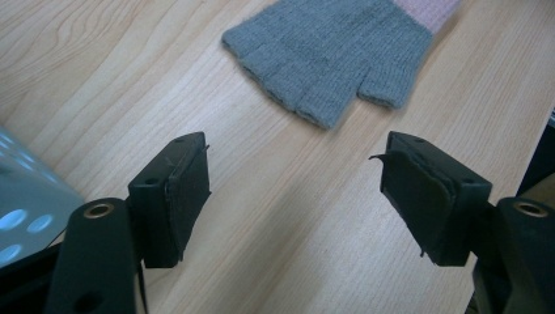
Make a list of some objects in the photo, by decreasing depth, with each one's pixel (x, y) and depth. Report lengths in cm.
- gray fingerless glove: [312, 58], 17.9 cm
- light blue plastic basket: [35, 204], 11.2 cm

